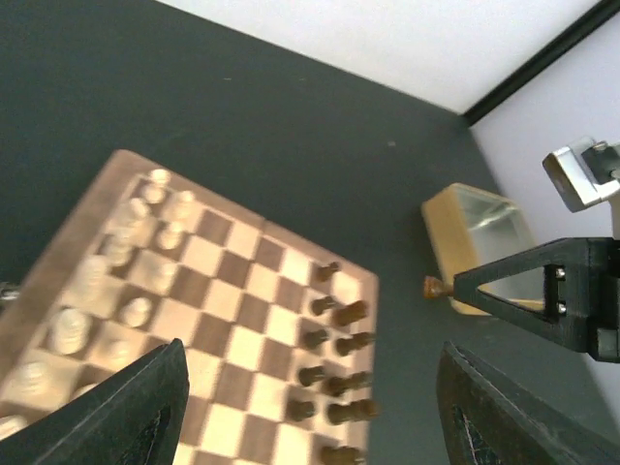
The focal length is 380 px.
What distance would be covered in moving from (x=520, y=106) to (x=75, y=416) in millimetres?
964

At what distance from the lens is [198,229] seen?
33.1cm

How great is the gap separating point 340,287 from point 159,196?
193mm

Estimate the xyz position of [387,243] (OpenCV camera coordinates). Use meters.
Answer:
(0.099, 0.011, 0.502)

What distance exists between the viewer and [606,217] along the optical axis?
0.686m

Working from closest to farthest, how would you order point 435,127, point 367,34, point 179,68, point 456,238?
1. point 179,68
2. point 456,238
3. point 367,34
4. point 435,127

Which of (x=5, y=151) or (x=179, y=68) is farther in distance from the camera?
(x=179, y=68)

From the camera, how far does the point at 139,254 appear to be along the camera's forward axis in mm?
294

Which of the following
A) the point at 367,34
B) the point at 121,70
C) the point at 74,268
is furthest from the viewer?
the point at 367,34

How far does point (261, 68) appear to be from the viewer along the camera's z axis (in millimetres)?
528

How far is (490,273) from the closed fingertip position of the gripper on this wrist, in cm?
19.0

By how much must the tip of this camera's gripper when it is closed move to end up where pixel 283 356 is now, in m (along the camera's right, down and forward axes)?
(-0.024, 0.070, 0.224)

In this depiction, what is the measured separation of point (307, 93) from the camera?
22.09 inches

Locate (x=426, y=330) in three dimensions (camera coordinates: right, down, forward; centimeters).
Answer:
(14.1, 11.8, 46.6)

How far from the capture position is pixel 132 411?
0.068m

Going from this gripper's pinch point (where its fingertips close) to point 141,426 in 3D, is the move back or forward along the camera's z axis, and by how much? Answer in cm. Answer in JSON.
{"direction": "back", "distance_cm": 2.2}

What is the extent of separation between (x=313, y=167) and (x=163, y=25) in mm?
253

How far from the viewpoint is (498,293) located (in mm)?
592

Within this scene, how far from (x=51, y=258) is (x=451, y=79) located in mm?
801

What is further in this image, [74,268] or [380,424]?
[380,424]

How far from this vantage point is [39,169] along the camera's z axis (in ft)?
1.002

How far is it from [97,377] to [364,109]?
538 mm

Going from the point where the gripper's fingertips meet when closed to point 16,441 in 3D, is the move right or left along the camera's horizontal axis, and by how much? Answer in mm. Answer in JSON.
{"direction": "left", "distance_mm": 41}

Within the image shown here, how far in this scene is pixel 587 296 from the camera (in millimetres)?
213

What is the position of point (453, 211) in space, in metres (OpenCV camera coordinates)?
(0.201, -0.033, 0.536)

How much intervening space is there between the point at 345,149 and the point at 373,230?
0.130 meters

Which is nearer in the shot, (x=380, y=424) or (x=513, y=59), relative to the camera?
(x=380, y=424)
